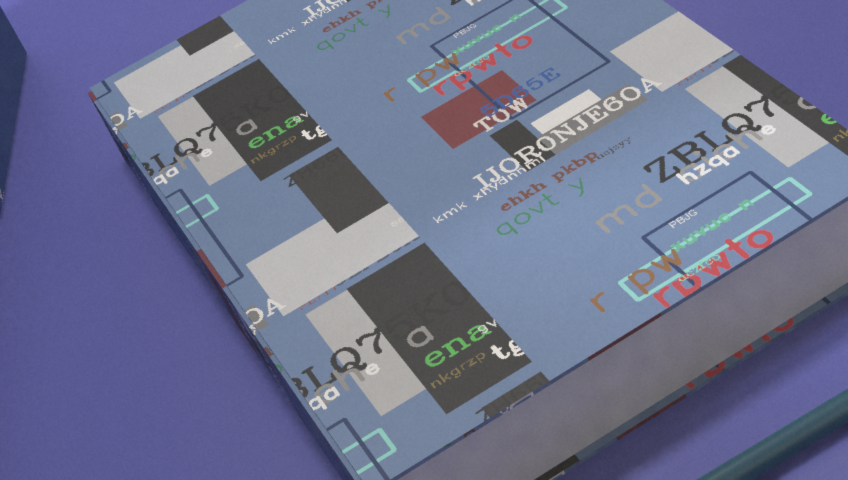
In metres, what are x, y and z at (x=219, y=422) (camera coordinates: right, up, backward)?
(-0.043, -0.039, -0.366)

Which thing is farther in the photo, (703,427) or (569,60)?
(569,60)

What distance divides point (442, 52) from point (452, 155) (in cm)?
3.9

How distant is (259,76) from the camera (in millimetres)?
416

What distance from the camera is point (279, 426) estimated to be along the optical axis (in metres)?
0.360

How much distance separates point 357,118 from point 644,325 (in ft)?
0.336

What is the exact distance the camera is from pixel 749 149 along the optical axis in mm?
342

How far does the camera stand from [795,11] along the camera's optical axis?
0.409 metres

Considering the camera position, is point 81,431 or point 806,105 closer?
point 806,105

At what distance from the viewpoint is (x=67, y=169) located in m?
0.456

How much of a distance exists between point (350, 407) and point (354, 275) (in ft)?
0.120

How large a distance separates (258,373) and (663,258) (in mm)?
97

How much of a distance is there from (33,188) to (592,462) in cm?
19.4

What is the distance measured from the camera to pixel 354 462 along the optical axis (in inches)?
12.29

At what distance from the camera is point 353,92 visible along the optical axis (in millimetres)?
398

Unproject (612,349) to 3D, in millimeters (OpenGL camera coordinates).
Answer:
(35, -20, -318)

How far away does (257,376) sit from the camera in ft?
1.224

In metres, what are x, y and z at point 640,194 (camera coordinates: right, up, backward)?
(0.043, 0.009, -0.342)

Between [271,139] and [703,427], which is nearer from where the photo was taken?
[703,427]

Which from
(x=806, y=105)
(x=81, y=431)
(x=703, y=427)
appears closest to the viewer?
(x=703, y=427)

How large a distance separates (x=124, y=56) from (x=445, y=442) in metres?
0.219

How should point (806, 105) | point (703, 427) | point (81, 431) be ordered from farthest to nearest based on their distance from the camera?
point (81, 431) > point (806, 105) > point (703, 427)

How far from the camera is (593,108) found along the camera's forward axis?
0.367m
